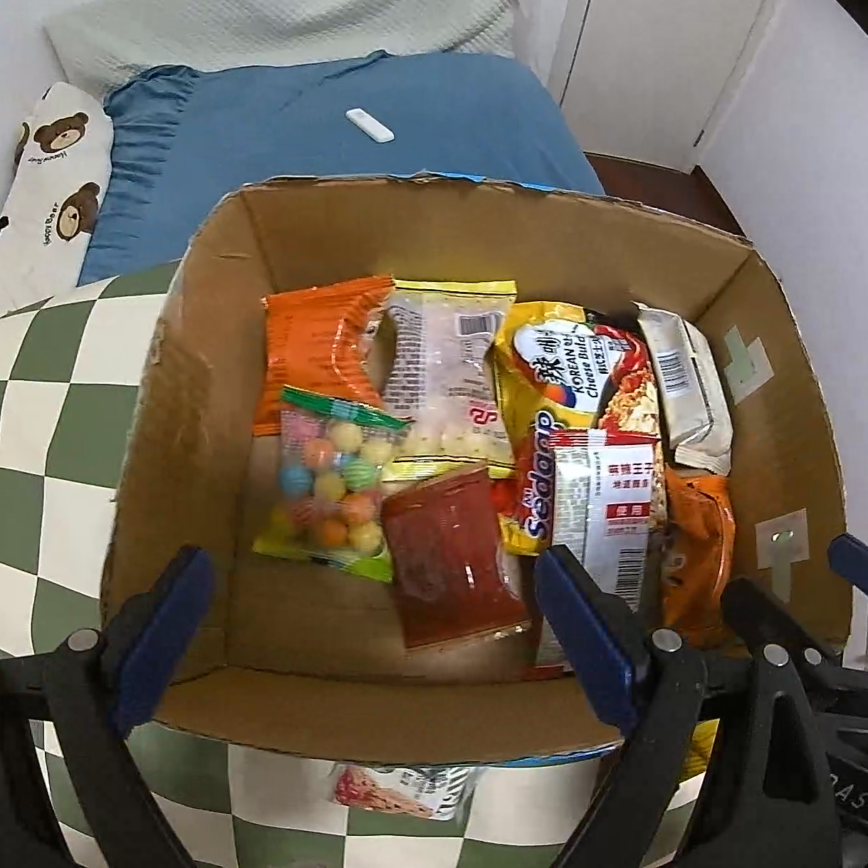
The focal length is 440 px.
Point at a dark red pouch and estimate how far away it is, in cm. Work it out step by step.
Location: (451, 570)
Edge pixels: (394, 570), (498, 545)
Size in pixels = √((498 - 394)² + (570 - 545)²) = 107 px
Actual size ≈ 5.2 cm
Distance from the camera = focal length × actual size / size in pixels = 440 × 5.2 / 107 = 21.4 cm
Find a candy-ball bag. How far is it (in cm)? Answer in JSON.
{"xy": [329, 484], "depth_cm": 20.6}
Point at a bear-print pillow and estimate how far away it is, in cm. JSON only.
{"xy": [48, 185], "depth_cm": 70.2}
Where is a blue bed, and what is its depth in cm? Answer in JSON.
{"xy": [340, 128], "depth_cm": 83.1}
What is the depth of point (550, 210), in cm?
19.6
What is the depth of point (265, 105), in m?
0.870
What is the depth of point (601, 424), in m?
0.204
